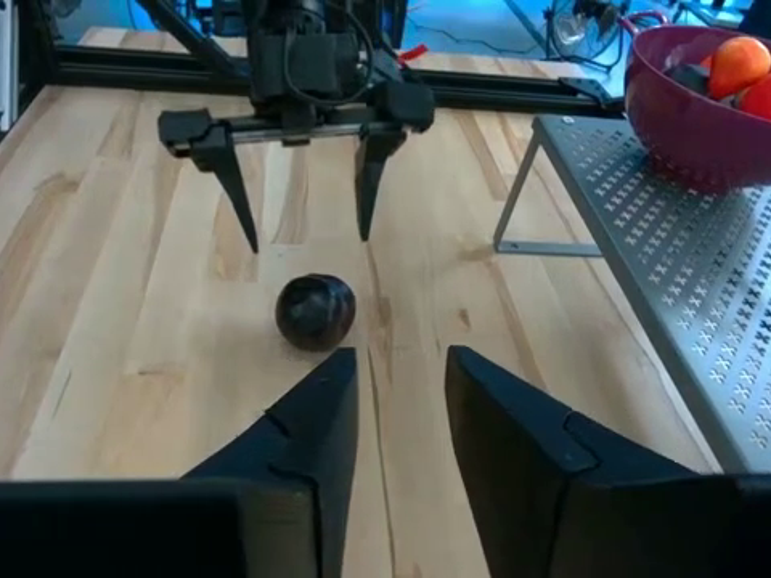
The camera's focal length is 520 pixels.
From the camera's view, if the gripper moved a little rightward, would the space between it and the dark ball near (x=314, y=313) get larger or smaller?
larger
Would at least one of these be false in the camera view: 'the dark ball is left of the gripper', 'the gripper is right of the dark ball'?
no
